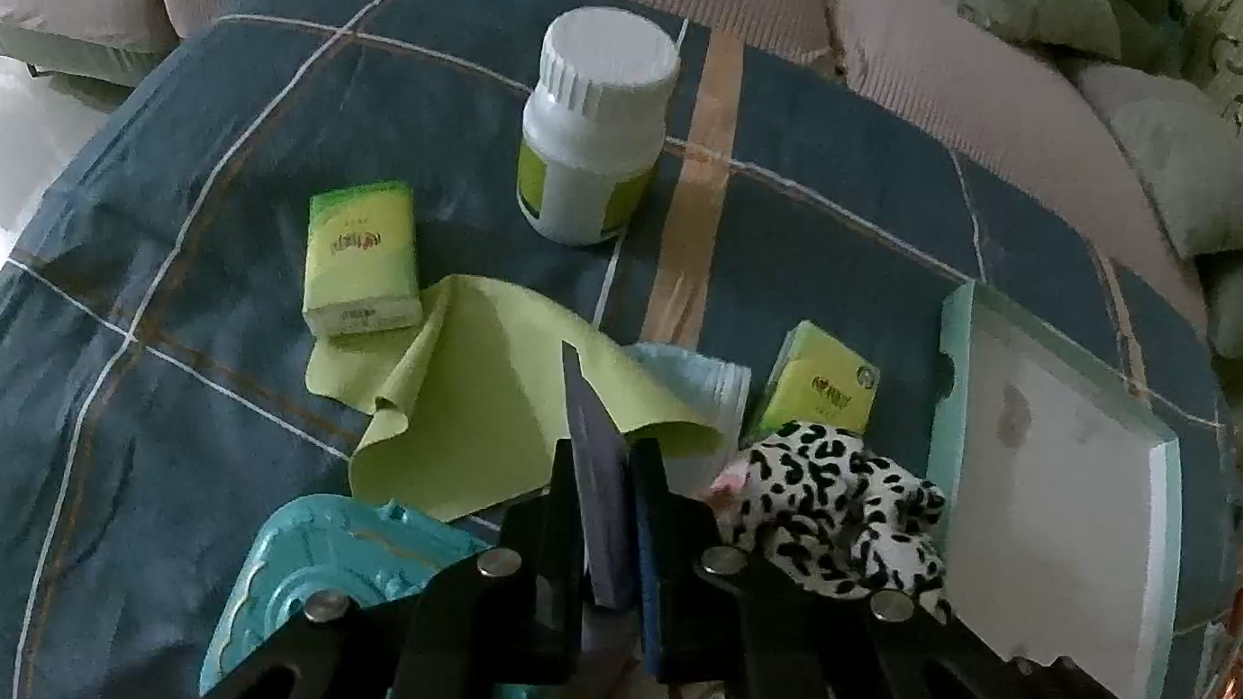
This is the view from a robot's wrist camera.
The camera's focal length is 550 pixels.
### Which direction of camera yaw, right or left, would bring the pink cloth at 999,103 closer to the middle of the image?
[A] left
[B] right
B

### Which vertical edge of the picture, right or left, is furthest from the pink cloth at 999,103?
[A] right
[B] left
B

